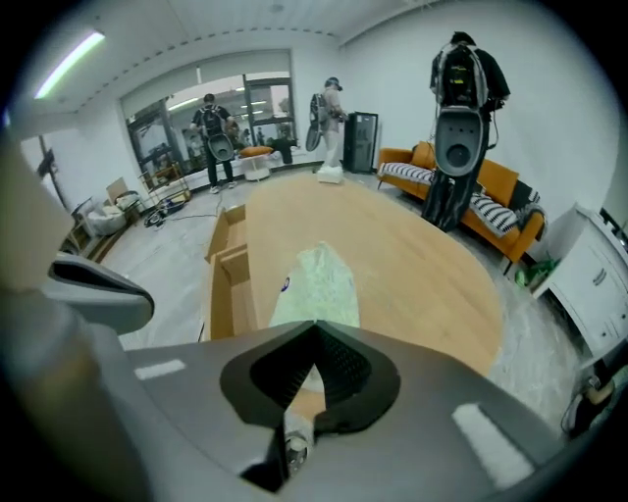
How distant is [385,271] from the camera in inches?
10.04

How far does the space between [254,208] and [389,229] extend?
43.3 cm

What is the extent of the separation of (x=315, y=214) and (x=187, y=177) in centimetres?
328.2

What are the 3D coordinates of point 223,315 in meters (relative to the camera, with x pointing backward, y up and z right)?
(-0.288, -0.148, -0.209)

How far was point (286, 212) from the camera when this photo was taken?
1.470ft

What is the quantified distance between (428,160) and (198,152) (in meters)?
3.755

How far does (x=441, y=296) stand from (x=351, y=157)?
8.650 feet

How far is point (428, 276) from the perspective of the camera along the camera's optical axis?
234 mm

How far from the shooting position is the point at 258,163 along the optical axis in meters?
2.253

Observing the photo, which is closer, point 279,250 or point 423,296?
point 423,296

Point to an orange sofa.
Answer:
(505, 202)

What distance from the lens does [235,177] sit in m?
2.557

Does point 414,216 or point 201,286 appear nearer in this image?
point 414,216

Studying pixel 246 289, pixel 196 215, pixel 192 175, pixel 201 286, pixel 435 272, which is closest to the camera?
pixel 435 272

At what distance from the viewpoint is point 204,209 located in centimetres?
168.6

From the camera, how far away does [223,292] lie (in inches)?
12.96

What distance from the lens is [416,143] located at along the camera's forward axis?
1478 mm

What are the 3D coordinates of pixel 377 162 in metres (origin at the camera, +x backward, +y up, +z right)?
(-2.238, 1.502, 1.048)
